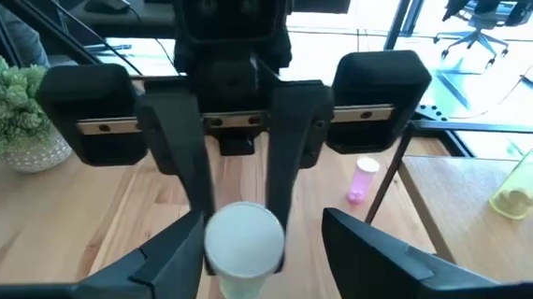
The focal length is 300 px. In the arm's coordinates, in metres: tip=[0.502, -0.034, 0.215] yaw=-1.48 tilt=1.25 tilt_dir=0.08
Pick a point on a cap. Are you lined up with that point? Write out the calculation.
Cap: pixel (243, 237)
Going straight down, the gripper lands at: (269, 220)
Gap right in the image ≈ -0.010 m
Gap up in the image ≈ -0.010 m
Image right, in the arm's axes = (cos(yaw), sin(yaw)) = (cos(-1.48), sin(-1.48)) = (0.091, -0.996)
Image up, in the arm's axes = (-sin(yaw), cos(yaw)) = (0.996, 0.091)
Move = gap right × image right + gap up × image up = -0.010 × (0.091, -0.996) + (-0.010) × (0.996, 0.091) = (-0.011, 0.009) m
Goal = tip + move = (0.502, -0.034) + (-0.011, 0.009) = (0.491, -0.025) m
Distance to move = √((-0.011)² + 0.009²) = 0.014 m
Lined up (within 0.02 m)? 0.014 < 0.02, so yes
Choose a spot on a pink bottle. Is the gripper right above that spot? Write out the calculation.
Pink bottle: pixel (365, 179)
Going straight down, the gripper lands at: (269, 220)
Gap right in the image ≈ 0.150 m
Gap up in the image ≈ 0.211 m
Image right, in the arm's axes = (cos(yaw), sin(yaw)) = (cos(-1.48), sin(-1.48)) = (0.091, -0.996)
Image up, in the arm's axes = (-sin(yaw), cos(yaw)) = (0.996, 0.091)
Move = gap right × image right + gap up × image up = 0.150 × (0.091, -0.996) + 0.211 × (0.996, 0.091) = (0.224, -0.130) m
Goal = tip + move = (0.502, -0.034) + (0.224, -0.130) = (0.726, -0.164) m
Distance to move = √(0.224² + (-0.130)²) = 0.259 m
Lined up (within 0.02 m)? 0.259 ≥ 0.02, so no
